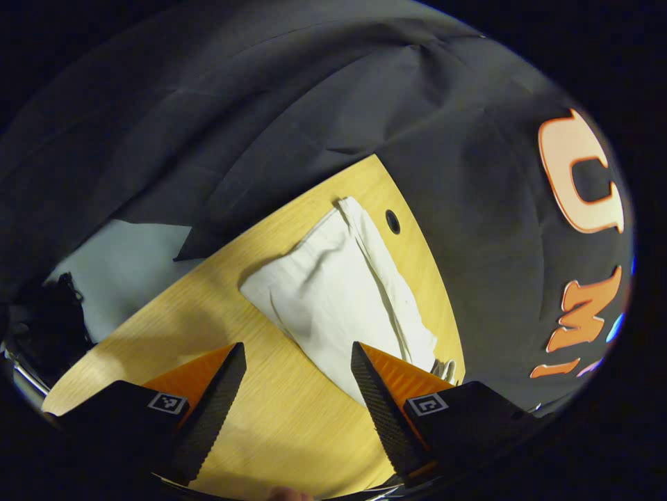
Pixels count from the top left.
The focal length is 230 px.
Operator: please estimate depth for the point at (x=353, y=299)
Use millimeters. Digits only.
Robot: 269
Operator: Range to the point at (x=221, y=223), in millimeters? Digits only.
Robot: 581
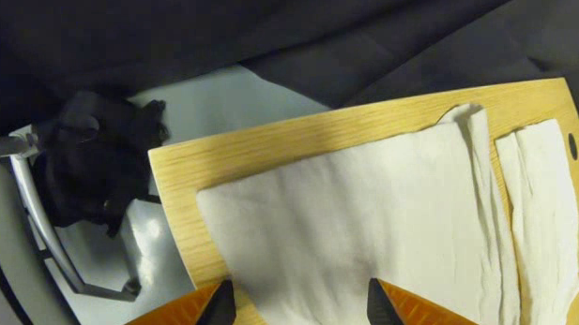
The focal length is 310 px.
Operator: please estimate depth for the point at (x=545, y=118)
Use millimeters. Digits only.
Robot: 329
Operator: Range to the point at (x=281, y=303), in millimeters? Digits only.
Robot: 149
